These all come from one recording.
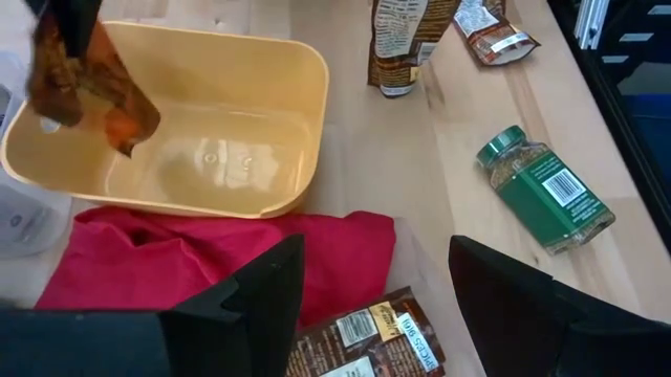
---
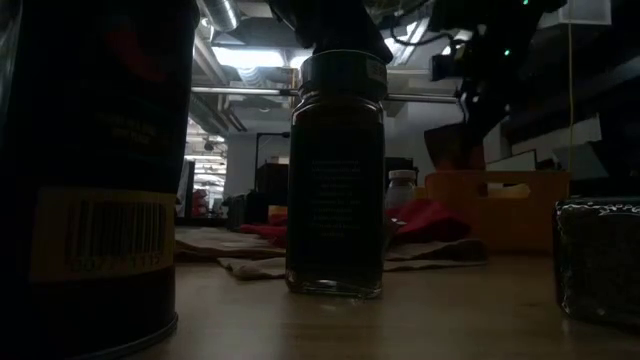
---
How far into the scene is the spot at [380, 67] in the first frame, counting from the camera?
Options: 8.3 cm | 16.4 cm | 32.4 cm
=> 32.4 cm
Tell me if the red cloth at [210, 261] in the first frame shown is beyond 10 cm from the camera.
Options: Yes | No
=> Yes
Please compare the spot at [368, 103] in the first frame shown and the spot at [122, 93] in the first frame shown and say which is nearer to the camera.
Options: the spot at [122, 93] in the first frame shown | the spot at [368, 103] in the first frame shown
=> the spot at [122, 93] in the first frame shown
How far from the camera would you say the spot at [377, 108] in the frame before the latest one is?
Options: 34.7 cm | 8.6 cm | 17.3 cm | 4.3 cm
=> 34.7 cm
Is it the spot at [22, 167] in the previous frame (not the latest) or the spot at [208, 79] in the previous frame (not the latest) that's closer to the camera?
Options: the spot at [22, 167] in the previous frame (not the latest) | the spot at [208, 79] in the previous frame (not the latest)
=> the spot at [22, 167] in the previous frame (not the latest)
